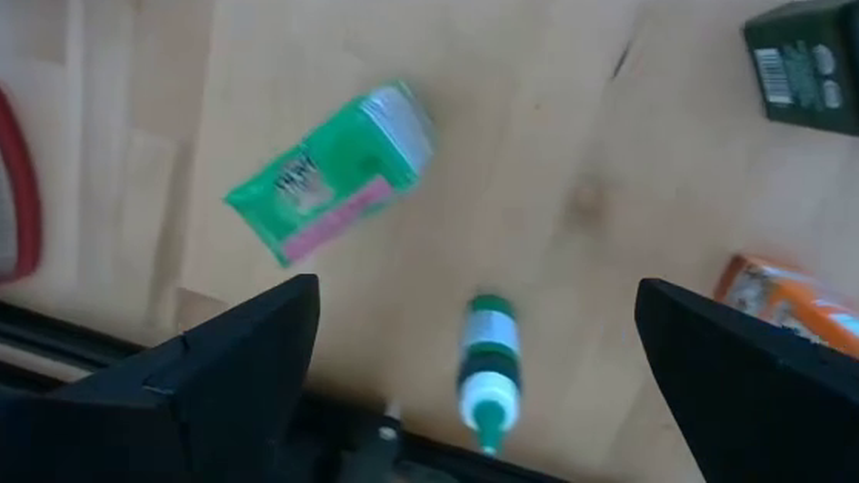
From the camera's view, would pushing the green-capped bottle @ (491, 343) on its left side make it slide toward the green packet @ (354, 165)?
no

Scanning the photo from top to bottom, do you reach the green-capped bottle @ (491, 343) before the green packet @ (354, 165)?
no

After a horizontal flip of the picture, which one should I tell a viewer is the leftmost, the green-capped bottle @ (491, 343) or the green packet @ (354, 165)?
the green-capped bottle

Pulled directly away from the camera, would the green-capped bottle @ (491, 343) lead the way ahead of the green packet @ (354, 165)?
yes

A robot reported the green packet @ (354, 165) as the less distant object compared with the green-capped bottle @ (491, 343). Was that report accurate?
yes

